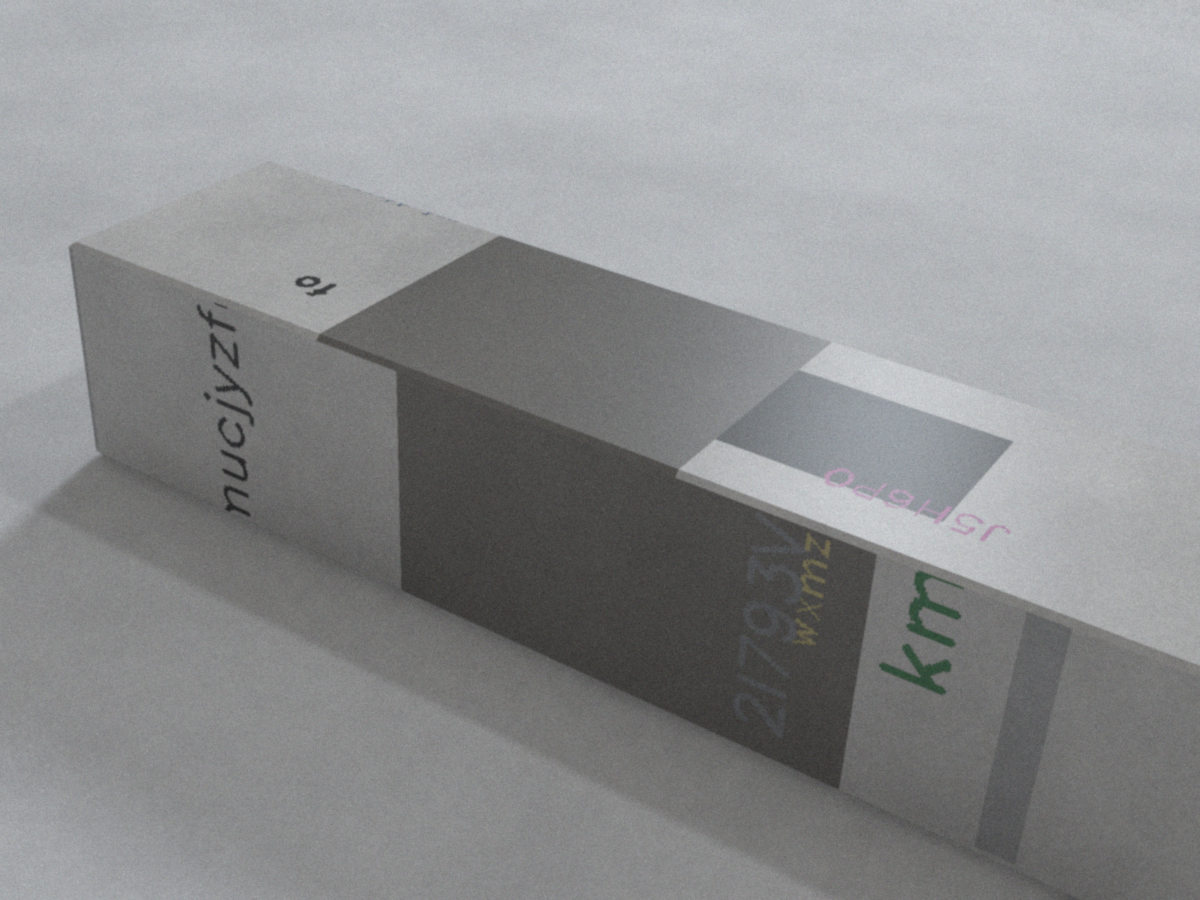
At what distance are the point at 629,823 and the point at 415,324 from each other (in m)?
0.075

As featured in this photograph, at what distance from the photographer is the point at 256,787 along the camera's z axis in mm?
205

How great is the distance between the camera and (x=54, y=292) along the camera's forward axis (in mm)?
317

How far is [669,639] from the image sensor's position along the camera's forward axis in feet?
0.699

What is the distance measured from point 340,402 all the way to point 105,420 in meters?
0.054

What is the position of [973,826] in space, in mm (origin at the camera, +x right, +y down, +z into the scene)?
(45, 45, 198)

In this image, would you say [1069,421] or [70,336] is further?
[70,336]

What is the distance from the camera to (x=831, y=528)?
0.629 ft

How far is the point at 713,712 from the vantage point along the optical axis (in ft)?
0.703

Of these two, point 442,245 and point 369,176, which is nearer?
point 442,245

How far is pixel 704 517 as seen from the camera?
0.201 metres

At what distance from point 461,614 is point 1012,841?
3.23 inches

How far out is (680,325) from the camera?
0.767 ft

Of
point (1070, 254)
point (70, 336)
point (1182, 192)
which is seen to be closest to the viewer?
point (70, 336)

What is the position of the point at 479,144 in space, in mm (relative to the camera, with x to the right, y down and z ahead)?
(-29, -73, 393)

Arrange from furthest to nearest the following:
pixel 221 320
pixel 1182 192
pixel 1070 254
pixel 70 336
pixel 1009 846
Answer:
pixel 1182 192
pixel 1070 254
pixel 70 336
pixel 221 320
pixel 1009 846

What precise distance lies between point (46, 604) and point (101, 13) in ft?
0.921

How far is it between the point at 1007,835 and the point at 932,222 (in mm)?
196

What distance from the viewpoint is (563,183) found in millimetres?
375

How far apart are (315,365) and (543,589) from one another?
0.045 m

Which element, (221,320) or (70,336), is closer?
(221,320)

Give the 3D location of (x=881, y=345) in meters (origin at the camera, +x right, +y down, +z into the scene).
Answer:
(0.054, -0.020, 0.314)

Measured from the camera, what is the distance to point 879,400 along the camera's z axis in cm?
21.8
